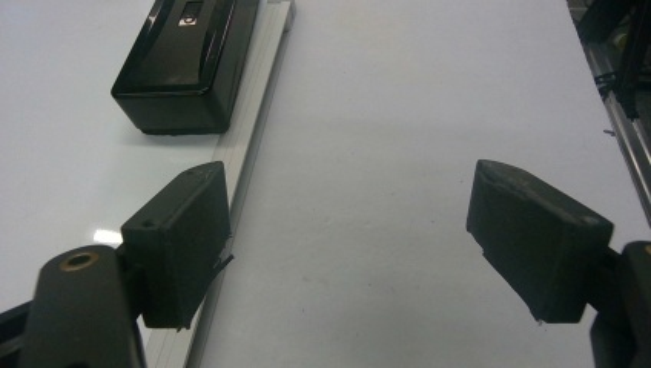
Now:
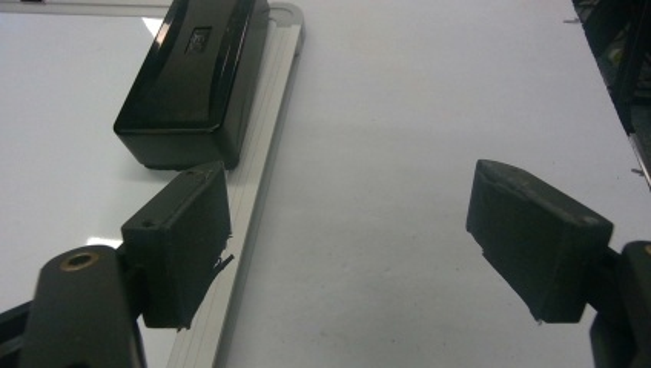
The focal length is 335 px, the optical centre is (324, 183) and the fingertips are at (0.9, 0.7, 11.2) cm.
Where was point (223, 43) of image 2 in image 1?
[213, 14]
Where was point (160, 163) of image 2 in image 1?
[155, 127]
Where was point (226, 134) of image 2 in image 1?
[215, 96]
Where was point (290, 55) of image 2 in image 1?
[280, 30]
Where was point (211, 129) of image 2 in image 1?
[201, 91]
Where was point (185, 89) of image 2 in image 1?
[177, 56]
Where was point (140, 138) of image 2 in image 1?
[136, 101]
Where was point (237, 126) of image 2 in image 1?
[227, 91]
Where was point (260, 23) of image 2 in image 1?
[251, 1]
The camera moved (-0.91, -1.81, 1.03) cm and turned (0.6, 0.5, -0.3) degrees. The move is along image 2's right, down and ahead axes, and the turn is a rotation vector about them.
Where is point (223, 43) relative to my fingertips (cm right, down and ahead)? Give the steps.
Same point in image 1: (213, 14)
Lens distortion: small
Corrected for the turn = (213, 14) rotated by (-0.6, -0.5, 0.3) degrees = (211, 17)
Parallax in y = 17 − 43 = -26 px
Pixels from centre = 17 − 183 = -166 px
Depth = (focal length × move down − pixels from centre × move ahead) / parallax = (335 × (-1.81) − (-166) × 1.03) / (-26) = (-606.35 − (-170.98)) / (-26) = -435.37 / (-26) = 16.7 cm
Right of the camera = (x − centre x) × depth / focal length = (223 − 324) × 16.7 / 335 = -5.0 cm
Down from the camera = (y − centre y) × depth / focal length = (43 − 183) × 16.7 / 335 = -7.0 cm
Offset = (right, down, depth) − fingertips = (-5.0, -7.0, 16.7) − (0.9, 0.7, 11.2) = (-5.9, -7.7, 5.5) cm
Would closing now pinch that exact spot? no
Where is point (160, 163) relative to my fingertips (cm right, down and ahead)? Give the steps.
Same point in image 1: (155, 127)
Lens distortion: small
Corrected for the turn = (155, 127) rotated by (-0.6, -0.5, 0.3) degrees = (152, 129)
Parallax in y = 129 − 163 = -34 px
Pixels from centre = 129 − 183 = -54 px
Depth = (focal length × move down − pixels from centre × move ahead) / parallax = (335 × (-1.81) − (-54) × 1.03) / (-34) = (-606.35 − (-55.62)) / (-34) = -550.73 / (-34) = 16.2 cm
Right of the camera = (x − centre x) × depth / focal length = (160 − 324) × 16.2 / 335 = -7.9 cm
Down from the camera = (y − centre y) × depth / focal length = (163 − 183) × 16.2 / 335 = -1.0 cm
Offset = (right, down, depth) − fingertips = (-7.9, -1.0, 16.2) − (0.9, 0.7, 11.2) = (-8.8, -1.7, 5.0) cm
Would closing now pinch that exact spot? no
